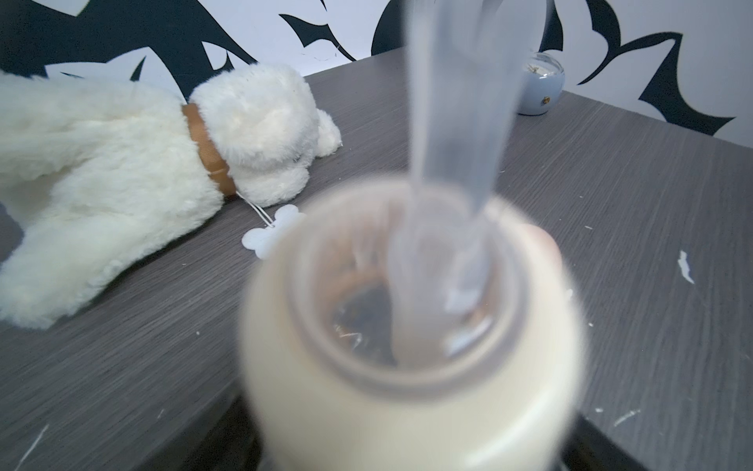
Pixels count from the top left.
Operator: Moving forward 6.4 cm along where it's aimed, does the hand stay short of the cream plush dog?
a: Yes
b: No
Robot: a
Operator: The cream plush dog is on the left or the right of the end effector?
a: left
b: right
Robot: a
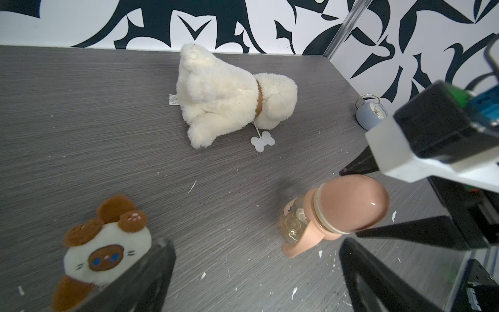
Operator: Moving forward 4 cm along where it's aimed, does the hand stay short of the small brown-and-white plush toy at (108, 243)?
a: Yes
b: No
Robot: a
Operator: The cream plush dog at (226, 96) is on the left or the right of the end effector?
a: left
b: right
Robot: a
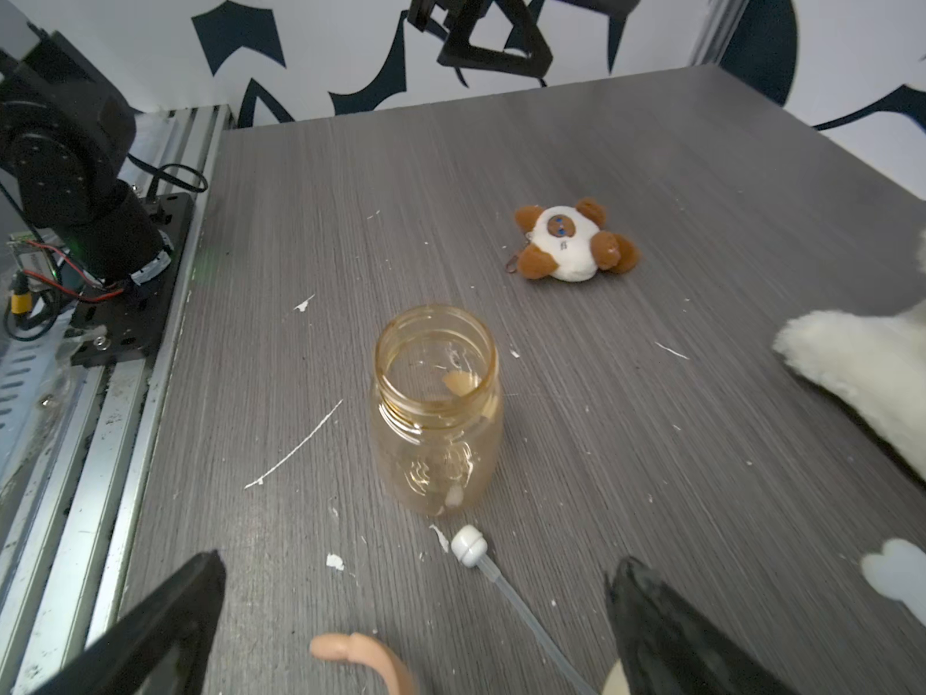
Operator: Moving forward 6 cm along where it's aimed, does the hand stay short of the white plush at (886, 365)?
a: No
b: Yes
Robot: b
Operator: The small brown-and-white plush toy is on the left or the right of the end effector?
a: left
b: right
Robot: b
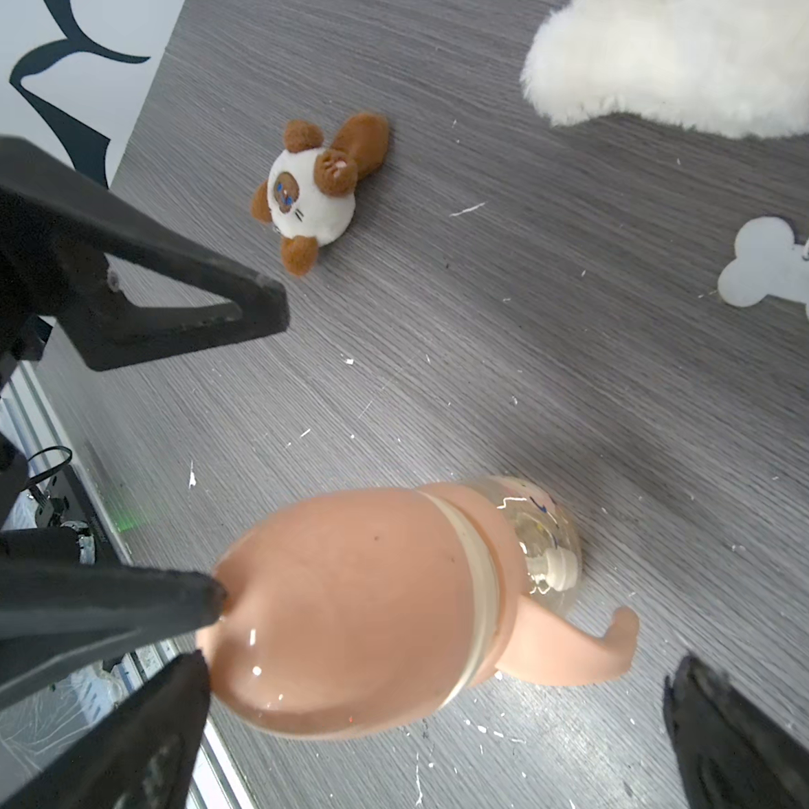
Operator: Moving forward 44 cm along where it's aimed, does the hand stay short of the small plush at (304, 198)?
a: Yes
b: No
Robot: b
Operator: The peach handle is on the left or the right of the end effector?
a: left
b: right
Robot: b
